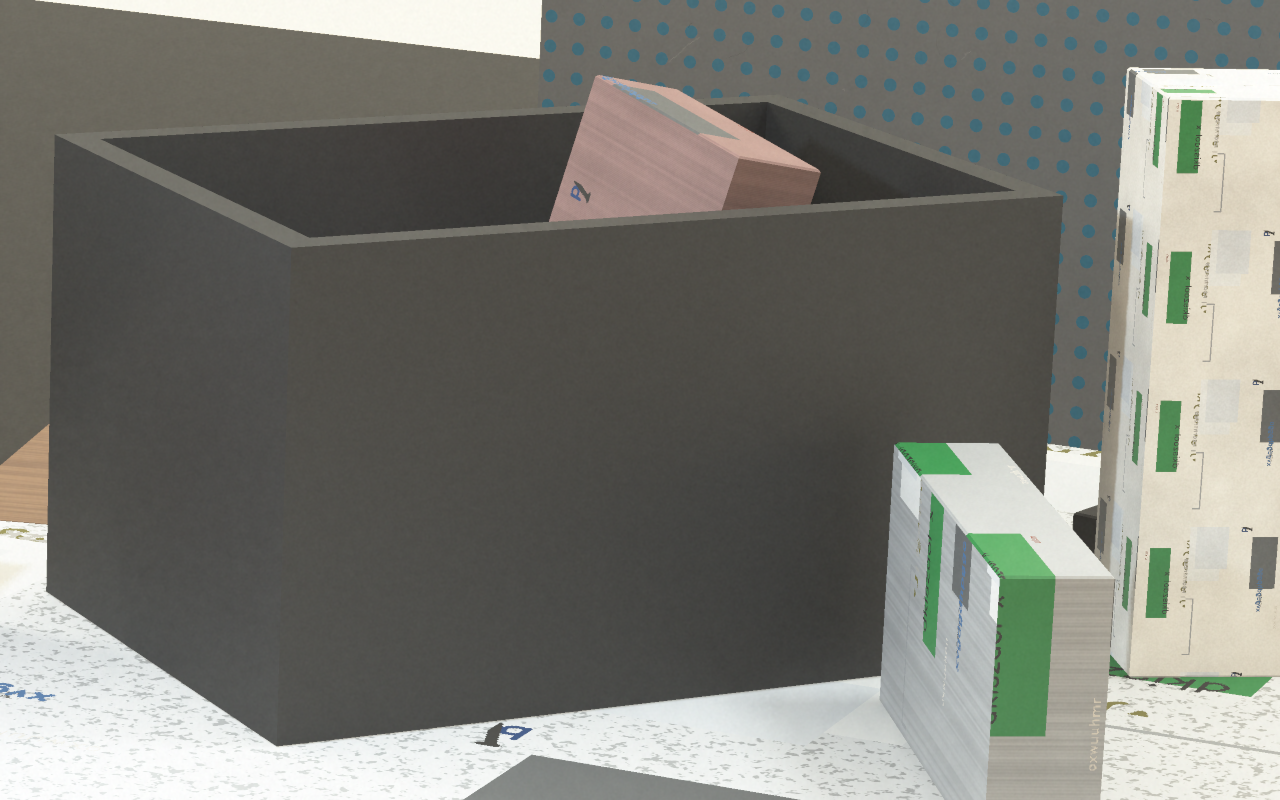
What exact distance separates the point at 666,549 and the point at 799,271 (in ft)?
0.348

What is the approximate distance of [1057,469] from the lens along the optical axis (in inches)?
85.36

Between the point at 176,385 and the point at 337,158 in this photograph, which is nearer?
the point at 176,385

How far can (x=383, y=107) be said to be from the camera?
21.596 ft

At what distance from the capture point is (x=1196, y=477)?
186.3 cm

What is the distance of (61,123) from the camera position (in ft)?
20.948

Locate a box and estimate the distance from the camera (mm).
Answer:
(993,630), 1657 mm

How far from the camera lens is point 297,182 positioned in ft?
6.298

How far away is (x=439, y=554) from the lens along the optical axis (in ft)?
5.794

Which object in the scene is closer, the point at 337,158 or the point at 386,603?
the point at 386,603

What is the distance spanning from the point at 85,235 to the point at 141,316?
54 mm

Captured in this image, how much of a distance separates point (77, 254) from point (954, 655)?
367 mm

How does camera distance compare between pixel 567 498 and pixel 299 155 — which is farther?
pixel 299 155

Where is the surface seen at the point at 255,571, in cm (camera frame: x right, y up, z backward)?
(-12.8, -5.7, -175.7)

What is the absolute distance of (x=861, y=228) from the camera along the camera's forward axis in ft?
5.963

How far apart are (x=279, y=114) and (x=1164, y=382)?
4.709 metres

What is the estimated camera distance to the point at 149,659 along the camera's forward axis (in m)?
1.842

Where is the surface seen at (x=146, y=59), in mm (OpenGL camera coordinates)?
(-642, 443, -6838)
